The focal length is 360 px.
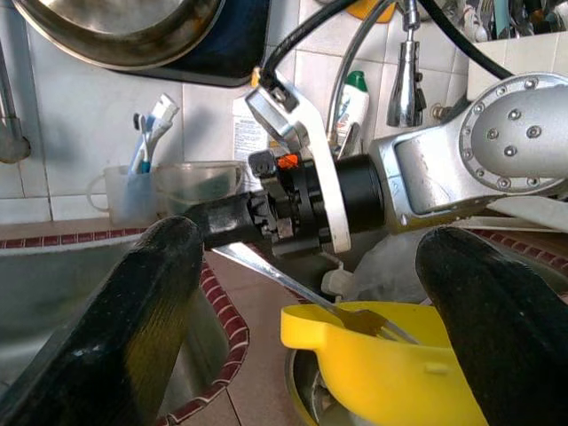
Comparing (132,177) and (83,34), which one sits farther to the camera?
(132,177)

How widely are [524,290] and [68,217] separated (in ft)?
1.948

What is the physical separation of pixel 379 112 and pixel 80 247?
23.04 inches

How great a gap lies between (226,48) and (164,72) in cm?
9.6

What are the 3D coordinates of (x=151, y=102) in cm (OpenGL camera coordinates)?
(-20.3, 16.2, -53.9)

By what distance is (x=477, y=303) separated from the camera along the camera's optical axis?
2.97 inches

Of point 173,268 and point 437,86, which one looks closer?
point 173,268

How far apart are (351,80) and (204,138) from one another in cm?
27.4

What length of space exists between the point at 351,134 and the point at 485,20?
0.339 m

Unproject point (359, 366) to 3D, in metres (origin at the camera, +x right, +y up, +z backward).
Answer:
(0.036, -0.077, -0.175)

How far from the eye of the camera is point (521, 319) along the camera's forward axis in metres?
0.064

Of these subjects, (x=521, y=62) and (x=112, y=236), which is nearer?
(x=112, y=236)

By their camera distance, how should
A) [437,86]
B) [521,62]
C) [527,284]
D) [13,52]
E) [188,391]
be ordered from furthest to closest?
[437,86] > [521,62] > [13,52] > [188,391] > [527,284]

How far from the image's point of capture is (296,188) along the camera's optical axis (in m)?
0.207

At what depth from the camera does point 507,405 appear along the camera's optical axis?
0.067 m

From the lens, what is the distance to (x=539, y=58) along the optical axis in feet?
1.751

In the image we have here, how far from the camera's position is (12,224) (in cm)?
50.0

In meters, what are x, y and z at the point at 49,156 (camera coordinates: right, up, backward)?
(-0.333, 0.075, -0.501)

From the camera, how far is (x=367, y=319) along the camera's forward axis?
0.225 m

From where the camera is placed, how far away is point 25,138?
0.477 metres

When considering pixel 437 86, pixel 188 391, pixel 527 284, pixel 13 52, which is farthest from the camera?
pixel 437 86

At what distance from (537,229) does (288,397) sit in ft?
1.776

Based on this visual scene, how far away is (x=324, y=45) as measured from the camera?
636 mm
